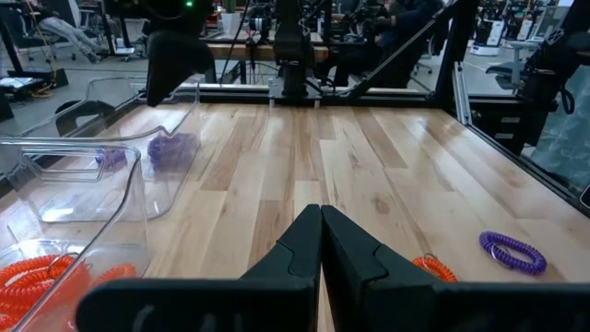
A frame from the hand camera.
If this photo were flipped upside down, would the purple spring keychain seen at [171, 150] appear above the purple coil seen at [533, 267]?
Answer: no
If the picture were gradually cropped from its right side, which of the purple spring keychain or the purple coil would survive longer?
Answer: the purple spring keychain
If the gripper drifted off the purple coil and ended up over the purple spring keychain, which way did it drift, left or right?
Answer: left
